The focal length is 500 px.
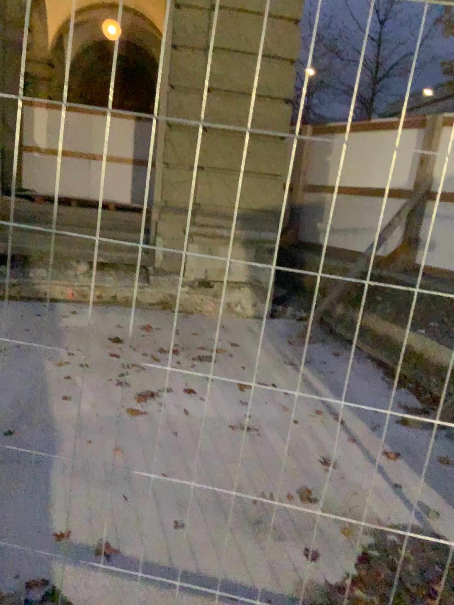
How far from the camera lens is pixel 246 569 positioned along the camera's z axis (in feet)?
7.13

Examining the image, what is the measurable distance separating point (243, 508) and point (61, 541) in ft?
3.00

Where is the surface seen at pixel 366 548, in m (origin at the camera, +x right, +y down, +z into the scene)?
(0.68, 1.22, 2.41)

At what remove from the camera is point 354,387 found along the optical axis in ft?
16.2

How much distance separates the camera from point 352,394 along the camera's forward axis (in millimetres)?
4816

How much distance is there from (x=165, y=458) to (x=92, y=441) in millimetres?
478

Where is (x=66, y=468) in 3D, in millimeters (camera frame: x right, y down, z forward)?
(-885, 953, 2770)

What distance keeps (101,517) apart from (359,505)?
1385 millimetres

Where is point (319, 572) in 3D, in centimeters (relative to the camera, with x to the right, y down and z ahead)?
(41, 122, 221)

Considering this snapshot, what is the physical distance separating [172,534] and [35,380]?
82.6 inches

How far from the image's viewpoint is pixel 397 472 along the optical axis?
10.5 ft

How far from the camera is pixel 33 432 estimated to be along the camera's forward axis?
3.13 metres

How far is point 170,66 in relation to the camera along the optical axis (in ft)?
3.64

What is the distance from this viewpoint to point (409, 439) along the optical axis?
3.73 m

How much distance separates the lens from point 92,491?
258cm

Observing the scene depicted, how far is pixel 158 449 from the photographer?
306cm
